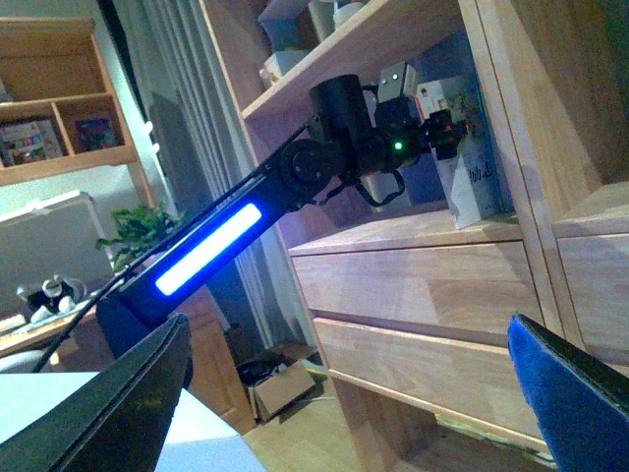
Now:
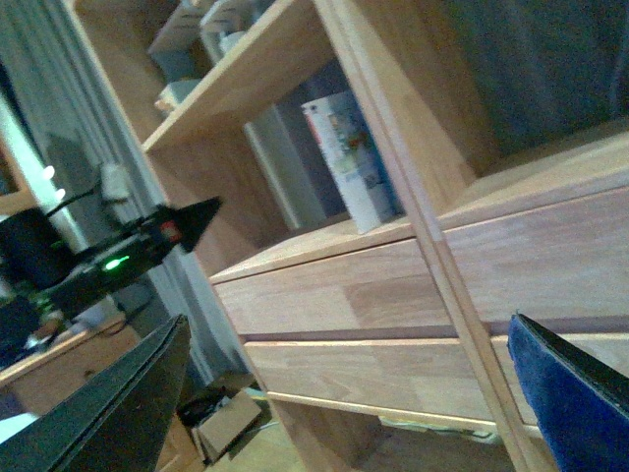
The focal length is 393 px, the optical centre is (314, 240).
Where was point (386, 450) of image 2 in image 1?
[439, 450]
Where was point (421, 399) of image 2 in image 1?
[493, 410]
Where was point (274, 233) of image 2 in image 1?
[360, 213]
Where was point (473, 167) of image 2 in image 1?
[599, 171]
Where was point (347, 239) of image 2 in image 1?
[441, 231]
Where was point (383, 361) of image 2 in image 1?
[459, 363]
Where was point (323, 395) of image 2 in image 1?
[387, 384]
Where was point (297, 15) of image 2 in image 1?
out of view
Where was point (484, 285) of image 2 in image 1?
[596, 305]
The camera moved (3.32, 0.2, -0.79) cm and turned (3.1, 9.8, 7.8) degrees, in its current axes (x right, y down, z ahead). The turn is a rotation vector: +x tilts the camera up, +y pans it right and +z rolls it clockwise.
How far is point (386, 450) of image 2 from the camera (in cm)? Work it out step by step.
Match in image 1: (439, 450)
Lens distortion: small
Without the rotation = (439, 450) rotated by (-3.1, -9.8, -7.8) degrees = (399, 454)
Parallax in x = 399 - 386 = 13 px
Pixels from centre = 399 - 314 = 85 px
Depth = (focal length * move right - pixels from centre * move ahead) / parallax = (393 * 3.32 - 85 * (-0.79)) / 13 = (1304.76 - (-67.15)) / 13 = 1371.91 / 13 = 105.5 cm
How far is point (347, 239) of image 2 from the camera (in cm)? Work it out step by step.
Match in image 1: (441, 231)
Lens distortion: small
Without the rotation = (441, 231) rotated by (-3.1, -9.8, -7.8) degrees = (369, 240)
Parallax in x = 369 - 347 = 22 px
Pixels from centre = 369 - 314 = 55 px
Depth = (focal length * move right - pixels from centre * move ahead) / parallax = (393 * 3.32 - 55 * (-0.79)) / 22 = (1304.76 - (-43.45)) / 22 = 1348.21 / 22 = 61.3 cm
